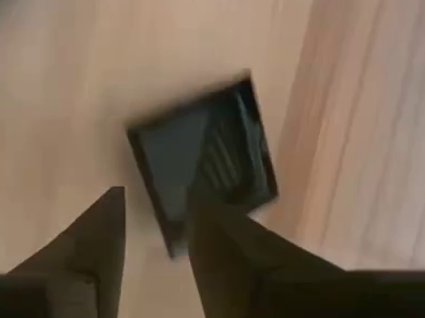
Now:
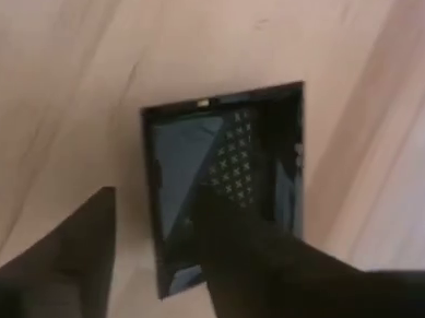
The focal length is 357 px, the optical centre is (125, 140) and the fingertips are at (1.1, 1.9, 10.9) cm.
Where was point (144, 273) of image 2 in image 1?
[156, 248]
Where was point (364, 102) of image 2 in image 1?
[311, 72]
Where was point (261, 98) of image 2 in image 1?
[213, 94]
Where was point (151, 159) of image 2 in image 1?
[143, 162]
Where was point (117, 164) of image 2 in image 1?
[116, 165]
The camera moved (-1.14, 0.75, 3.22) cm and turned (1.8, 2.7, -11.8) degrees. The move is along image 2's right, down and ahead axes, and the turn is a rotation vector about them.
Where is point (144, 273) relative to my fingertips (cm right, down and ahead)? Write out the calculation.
Match in image 1: (156, 248)
Lens distortion: small
Corrected for the turn = (156, 248) rotated by (-1.8, -2.7, 11.8) degrees = (115, 262)
Shift in x = 115 - 144 = -29 px
Pixels from centre = 115 - 125 = -10 px
Depth = (focal length × move right - pixels from centre × move ahead) / shift = (357 × (-1.14) - (-10) × 3.22) / (-29) = (-406.98 - (-32.2)) / (-29) = -374.78 / (-29) = 12.9 cm
Right of the camera = (x - centre x) × depth / focal length = (144 - 125) × 12.9 / 357 = 0.7 cm
Down from the camera = (y - centre y) × depth / focal length = (273 - 140) × 12.9 / 357 = 4.8 cm
Offset = (right, down, depth) - fingertips = (0.7, 4.8, 12.9) - (1.1, 1.9, 10.9) = (-0.4, 2.9, 2.0) cm
Would closing now pinch that exact spot? no
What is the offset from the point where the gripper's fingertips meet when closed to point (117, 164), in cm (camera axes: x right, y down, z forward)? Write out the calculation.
Match in image 1: (116, 165)
Lens distortion: small
Corrected for the turn = (116, 165) rotated by (-1.8, -2.7, 11.8) degrees = (93, 172)
Shift in x = 93 - 117 = -24 px
Pixels from centre = 93 - 125 = -32 px
Depth = (focal length × move right - pixels from centre × move ahead) / shift = (357 × (-1.14) - (-32) × 3.22) / (-24) = (-406.98 - (-103.04)) / (-24) = -303.94 / (-24) = 12.7 cm
Right of the camera = (x - centre x) × depth / focal length = (117 - 125) × 12.7 / 357 = -0.3 cm
Down from the camera = (y - centre y) × depth / focal length = (164 - 140) × 12.7 / 357 = 0.9 cm
Offset = (right, down, depth) - fingertips = (-0.3, 0.9, 12.7) - (1.1, 1.9, 10.9) = (-1.4, -1.0, 1.8) cm
Would closing now pinch that exact spot? no
